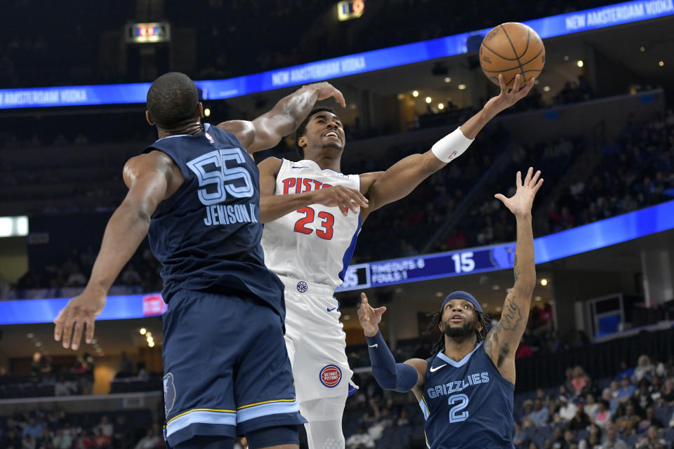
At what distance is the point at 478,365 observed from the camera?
18.5ft

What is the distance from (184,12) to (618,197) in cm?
2184

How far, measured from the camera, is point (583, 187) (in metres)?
24.1

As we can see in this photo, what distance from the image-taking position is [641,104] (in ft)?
85.8

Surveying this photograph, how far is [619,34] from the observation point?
2659cm

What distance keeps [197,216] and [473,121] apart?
8.70 ft

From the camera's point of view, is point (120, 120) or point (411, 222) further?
point (120, 120)

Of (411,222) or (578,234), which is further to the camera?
(411,222)

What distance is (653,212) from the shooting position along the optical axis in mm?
20281

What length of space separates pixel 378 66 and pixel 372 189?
24007 millimetres

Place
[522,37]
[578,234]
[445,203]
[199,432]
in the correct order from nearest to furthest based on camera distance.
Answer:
[199,432], [522,37], [578,234], [445,203]

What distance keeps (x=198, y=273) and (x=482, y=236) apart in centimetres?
2090

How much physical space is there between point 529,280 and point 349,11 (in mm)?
28847

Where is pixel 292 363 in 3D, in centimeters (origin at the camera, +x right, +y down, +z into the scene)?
(-27, 84, 511)

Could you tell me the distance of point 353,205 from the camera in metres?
4.03

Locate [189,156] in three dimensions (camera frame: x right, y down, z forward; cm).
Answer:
(-58, -27, 336)

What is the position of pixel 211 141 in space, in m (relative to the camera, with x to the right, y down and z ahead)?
(-0.52, -0.34, 3.48)

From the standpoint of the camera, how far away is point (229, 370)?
127 inches

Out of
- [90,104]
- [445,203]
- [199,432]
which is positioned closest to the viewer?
[199,432]

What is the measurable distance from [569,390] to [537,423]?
3.86 ft

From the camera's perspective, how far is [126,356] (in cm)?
2828

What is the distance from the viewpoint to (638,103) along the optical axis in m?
26.2

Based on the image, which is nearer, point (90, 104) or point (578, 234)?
point (578, 234)
